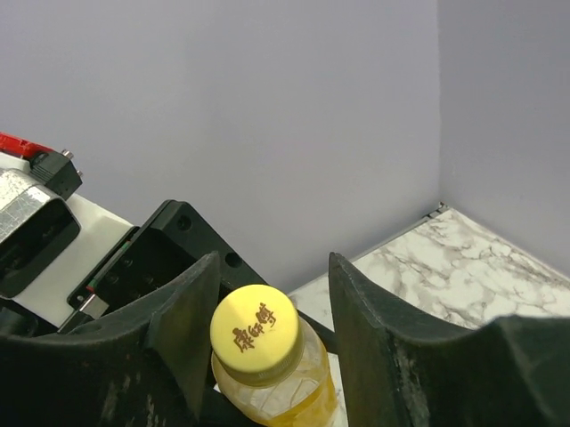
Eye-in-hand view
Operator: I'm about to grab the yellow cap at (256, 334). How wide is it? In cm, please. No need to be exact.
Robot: 3cm.
